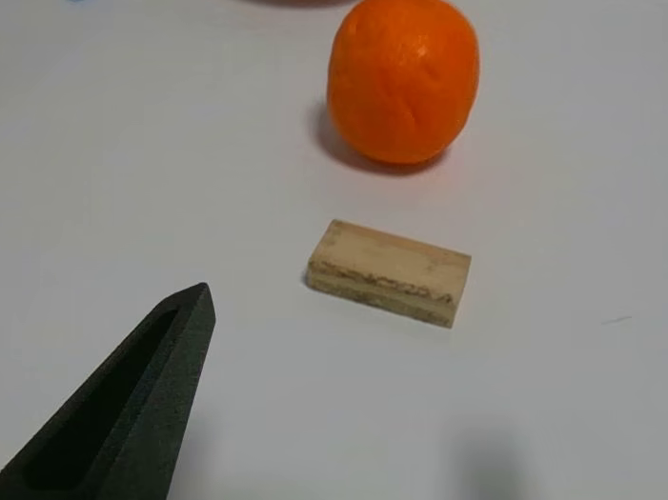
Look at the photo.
What's the minimum gripper opening that fits around the wooden block at x=390, y=271?
Options: 1.5 centimeters | 0.3 centimeters | 3.2 centimeters | 0.7 centimeters
Answer:
3.2 centimeters
Along whichever side is longest, how long is the wooden block at x=390, y=271?
Options: 6.3 centimeters | 9.2 centimeters | 2.9 centimeters | 4.3 centimeters
Answer:
6.3 centimeters
